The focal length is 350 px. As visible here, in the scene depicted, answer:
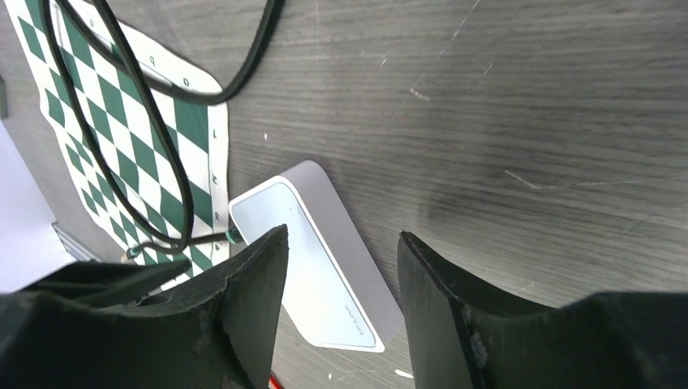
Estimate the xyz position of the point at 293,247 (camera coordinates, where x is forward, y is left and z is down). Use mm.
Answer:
(182, 27, 27)

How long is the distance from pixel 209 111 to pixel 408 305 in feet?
0.554

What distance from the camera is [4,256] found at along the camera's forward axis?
0.728 m

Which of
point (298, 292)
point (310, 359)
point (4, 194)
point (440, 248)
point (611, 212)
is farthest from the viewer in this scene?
point (4, 194)

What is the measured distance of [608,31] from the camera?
0.300 feet

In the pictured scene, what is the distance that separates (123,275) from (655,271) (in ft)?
0.837

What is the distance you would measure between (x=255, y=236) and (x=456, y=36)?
144 millimetres

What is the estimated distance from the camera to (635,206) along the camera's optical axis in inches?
4.10

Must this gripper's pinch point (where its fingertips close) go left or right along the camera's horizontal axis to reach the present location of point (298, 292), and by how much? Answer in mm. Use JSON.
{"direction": "left", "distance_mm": 24}

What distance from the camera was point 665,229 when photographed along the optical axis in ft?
0.336

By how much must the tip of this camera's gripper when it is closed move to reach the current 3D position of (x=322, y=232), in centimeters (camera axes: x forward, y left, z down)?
(1.7, 0.8, 0.0)

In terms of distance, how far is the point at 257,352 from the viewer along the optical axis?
0.327ft

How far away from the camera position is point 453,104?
0.124m

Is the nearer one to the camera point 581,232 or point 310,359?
point 581,232

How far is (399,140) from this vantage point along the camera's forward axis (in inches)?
5.67

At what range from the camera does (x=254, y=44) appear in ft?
0.524

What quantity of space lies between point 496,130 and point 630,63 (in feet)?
0.127

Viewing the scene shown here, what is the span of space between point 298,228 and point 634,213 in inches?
5.11

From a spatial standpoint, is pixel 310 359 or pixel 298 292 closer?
pixel 298 292

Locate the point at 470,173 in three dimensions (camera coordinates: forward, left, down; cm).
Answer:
(13.1, -4.7, -0.8)

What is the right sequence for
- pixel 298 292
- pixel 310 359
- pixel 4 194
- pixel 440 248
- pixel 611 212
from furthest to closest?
1. pixel 4 194
2. pixel 310 359
3. pixel 298 292
4. pixel 440 248
5. pixel 611 212

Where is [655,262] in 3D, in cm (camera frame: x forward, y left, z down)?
(10.8, -9.6, 2.1)

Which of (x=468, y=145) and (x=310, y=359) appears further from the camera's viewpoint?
(x=310, y=359)

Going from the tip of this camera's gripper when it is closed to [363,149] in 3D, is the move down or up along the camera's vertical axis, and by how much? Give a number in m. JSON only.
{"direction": "up", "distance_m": 0.037}

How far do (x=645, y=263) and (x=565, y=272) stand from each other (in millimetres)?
23

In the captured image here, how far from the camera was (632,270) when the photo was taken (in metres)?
0.112

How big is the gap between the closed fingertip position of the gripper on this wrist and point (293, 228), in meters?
0.035
